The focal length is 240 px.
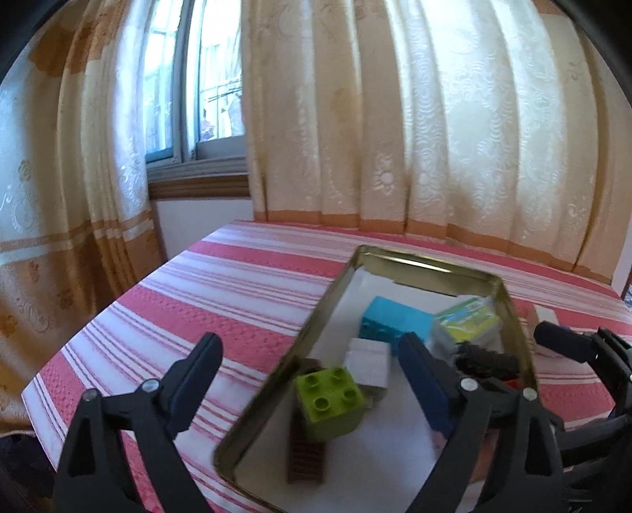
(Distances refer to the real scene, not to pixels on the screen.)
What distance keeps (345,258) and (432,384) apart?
321 millimetres

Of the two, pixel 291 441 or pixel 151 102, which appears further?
pixel 151 102

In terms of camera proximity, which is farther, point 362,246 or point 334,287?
point 362,246

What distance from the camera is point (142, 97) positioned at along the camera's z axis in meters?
0.48

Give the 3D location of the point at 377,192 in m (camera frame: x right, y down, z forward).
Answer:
(0.132, -0.150, 0.436)

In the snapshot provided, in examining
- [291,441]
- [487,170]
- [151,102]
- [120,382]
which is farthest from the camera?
[151,102]

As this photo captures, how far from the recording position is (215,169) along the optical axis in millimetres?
611

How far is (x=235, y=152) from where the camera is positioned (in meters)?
0.64

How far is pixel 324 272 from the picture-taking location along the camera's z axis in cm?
34.8

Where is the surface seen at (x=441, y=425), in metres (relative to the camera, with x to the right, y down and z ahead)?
(0.045, 0.053, 0.060)

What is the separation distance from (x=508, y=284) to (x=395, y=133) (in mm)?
334

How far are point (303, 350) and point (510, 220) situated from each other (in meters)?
0.48

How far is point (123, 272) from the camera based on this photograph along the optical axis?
0.68 metres

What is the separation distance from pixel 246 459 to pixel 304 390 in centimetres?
7.1

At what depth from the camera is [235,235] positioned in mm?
476

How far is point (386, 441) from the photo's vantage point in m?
0.13

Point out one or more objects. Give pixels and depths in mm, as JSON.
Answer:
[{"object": "green brick", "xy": [330, 403], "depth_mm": 108}, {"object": "green-and-white packet", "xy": [470, 320], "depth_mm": 198}, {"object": "brown ridged bar", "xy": [306, 450], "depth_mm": 116}, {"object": "blue brick", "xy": [395, 322], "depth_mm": 199}, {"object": "tray", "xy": [431, 264], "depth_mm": 276}, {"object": "white plug", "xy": [367, 363], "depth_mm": 173}]

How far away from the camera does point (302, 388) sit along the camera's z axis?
0.12 metres
